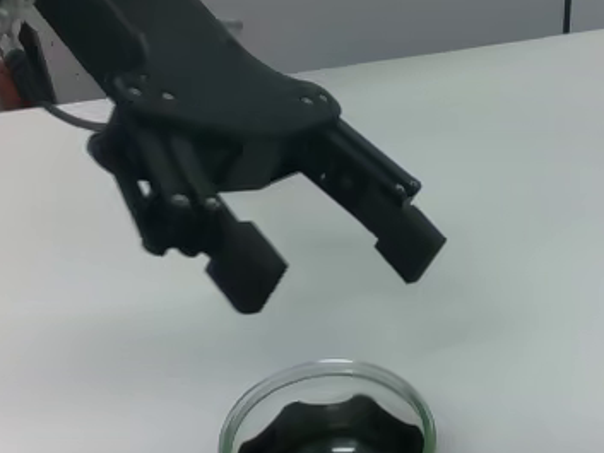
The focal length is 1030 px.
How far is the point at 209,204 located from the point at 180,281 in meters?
0.193

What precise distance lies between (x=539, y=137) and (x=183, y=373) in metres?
0.248

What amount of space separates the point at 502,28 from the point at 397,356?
415 mm

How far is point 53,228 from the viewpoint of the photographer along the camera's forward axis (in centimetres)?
55.9

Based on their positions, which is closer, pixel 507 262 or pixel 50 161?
pixel 507 262

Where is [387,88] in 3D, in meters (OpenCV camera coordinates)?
(0.053, -0.085, 0.641)

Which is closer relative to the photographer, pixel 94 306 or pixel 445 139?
pixel 94 306

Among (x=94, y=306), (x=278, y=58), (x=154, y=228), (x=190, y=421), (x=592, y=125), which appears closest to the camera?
(x=154, y=228)

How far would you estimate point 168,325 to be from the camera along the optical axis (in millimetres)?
484

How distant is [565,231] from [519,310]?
0.209 feet

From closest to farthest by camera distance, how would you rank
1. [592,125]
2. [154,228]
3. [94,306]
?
[154,228] → [94,306] → [592,125]

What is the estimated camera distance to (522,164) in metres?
0.556

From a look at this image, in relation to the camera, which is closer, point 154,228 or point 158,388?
point 154,228

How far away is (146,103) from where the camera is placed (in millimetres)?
341

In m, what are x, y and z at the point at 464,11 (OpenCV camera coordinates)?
(0.122, -0.161, 0.778)

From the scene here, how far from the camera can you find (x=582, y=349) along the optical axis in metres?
0.437

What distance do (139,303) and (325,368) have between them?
0.141 metres

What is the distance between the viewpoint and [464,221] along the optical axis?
20.52 inches

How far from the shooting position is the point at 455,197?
1.767ft

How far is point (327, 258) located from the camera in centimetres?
51.0

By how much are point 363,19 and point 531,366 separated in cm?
40.5

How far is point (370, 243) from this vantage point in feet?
1.691

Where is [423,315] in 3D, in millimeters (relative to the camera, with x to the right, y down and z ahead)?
(55, 40, 467)
